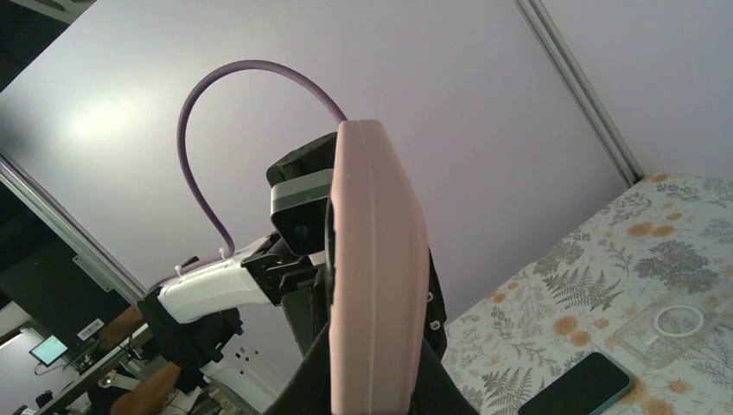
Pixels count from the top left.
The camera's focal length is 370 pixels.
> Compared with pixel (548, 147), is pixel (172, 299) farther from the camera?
no
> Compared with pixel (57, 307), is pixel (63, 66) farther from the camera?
no
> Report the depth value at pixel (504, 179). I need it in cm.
approximately 81.9 centimeters
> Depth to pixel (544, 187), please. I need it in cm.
approximately 83.0 centimeters
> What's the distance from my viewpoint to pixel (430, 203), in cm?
approximately 81.7 centimeters
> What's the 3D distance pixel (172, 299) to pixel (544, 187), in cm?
approximately 75.8 centimeters
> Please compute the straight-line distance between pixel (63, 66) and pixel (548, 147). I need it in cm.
approximately 99.0 centimeters
